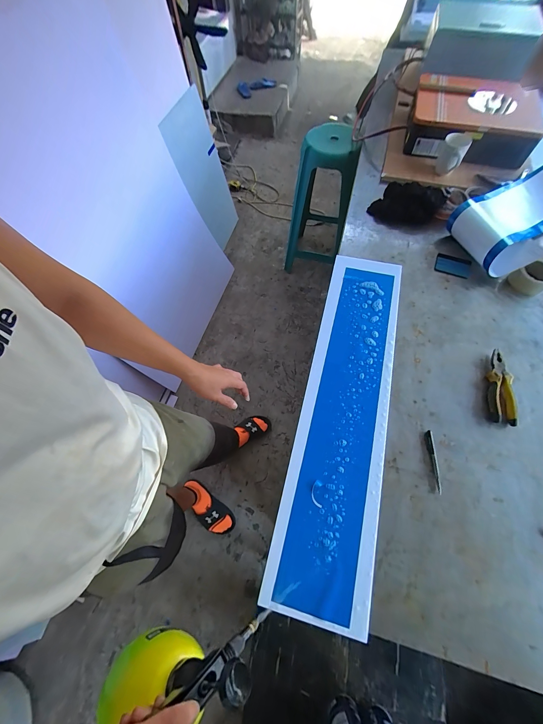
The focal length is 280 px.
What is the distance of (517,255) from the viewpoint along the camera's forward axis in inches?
30.12

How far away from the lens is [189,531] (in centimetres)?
120.8

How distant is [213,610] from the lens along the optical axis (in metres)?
1.091

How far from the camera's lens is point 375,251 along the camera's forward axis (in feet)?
2.938

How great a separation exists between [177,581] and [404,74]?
2.315 metres

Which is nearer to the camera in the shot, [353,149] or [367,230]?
[367,230]

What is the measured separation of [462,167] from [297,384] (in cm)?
108.9

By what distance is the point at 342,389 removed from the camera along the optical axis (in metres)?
0.684

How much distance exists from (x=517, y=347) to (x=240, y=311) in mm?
1293

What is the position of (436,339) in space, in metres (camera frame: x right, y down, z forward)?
(0.441, -0.060, 0.742)

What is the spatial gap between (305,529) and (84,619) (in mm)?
1171

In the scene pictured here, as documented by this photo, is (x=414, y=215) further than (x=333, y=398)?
Yes

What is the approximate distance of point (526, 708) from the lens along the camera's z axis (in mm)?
895

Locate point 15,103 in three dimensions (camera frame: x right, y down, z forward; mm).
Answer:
(-1106, -1116, 1199)

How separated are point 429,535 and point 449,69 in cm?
189.9

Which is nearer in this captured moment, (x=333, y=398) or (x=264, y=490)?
(x=333, y=398)

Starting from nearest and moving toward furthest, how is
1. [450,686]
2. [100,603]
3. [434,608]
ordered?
[434,608]
[450,686]
[100,603]

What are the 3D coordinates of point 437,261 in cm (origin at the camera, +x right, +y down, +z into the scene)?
(50.2, -30.3, 84.0)

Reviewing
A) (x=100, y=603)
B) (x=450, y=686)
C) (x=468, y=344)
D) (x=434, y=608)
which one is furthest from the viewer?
(x=100, y=603)

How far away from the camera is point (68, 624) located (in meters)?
1.079

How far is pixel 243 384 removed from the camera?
24.42 inches

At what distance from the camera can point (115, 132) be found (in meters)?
1.282

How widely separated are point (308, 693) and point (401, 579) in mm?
333
